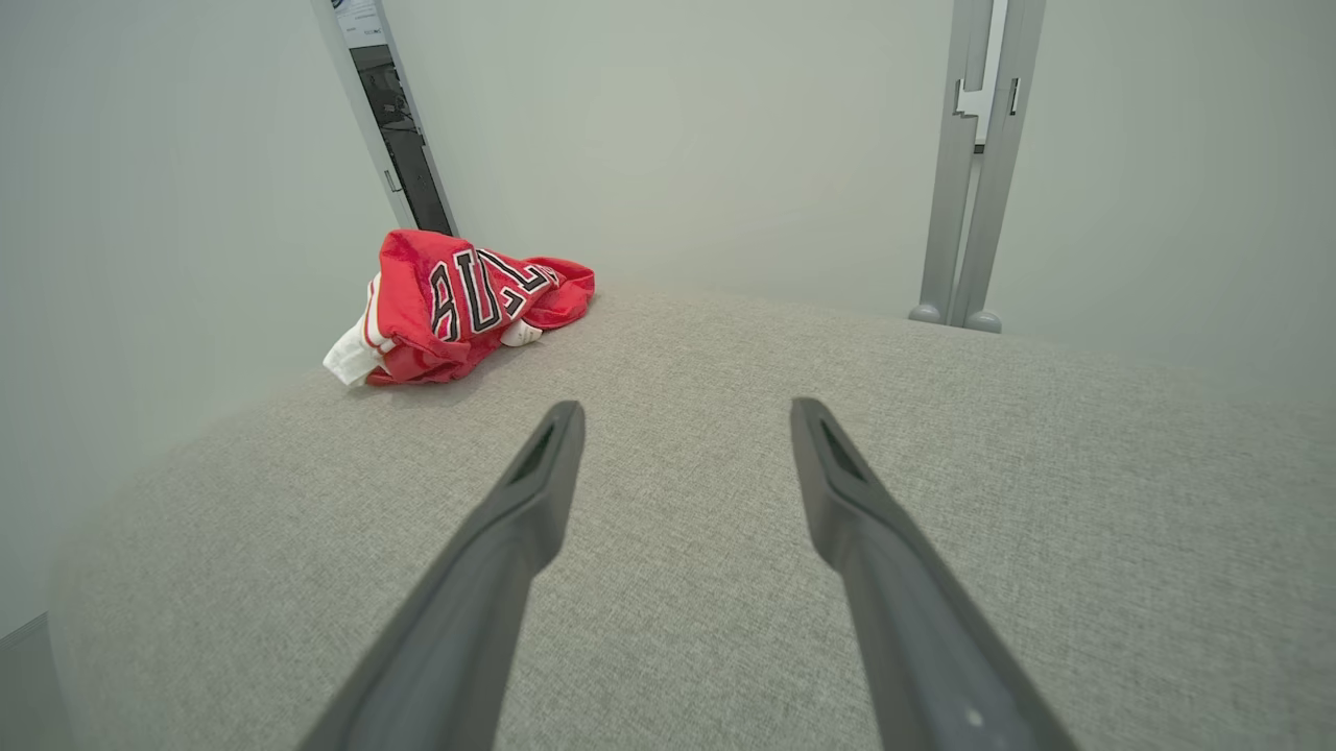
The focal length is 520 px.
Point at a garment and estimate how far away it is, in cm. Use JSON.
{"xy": [459, 304], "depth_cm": 36.9}
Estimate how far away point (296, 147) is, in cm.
73.3
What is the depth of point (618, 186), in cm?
84.9
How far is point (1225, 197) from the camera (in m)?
0.459
